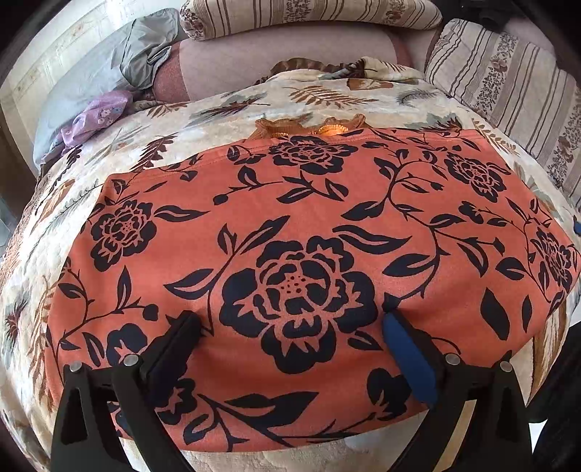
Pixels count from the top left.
From the camera's point of view, is the bed blanket at (225, 120) more than 13 cm away? Format: JSON Answer: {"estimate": true}
From the camera's point of view, is the spot at (472, 309) more than 4 cm away? Format: JSON Answer: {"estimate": true}
From the camera's point of view, is the spot at (267, 132) more than 40 cm away? Format: JSON Answer: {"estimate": false}
From the camera's point of view, is the spot at (205, 171) more than 40 cm away? Format: JSON Answer: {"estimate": false}
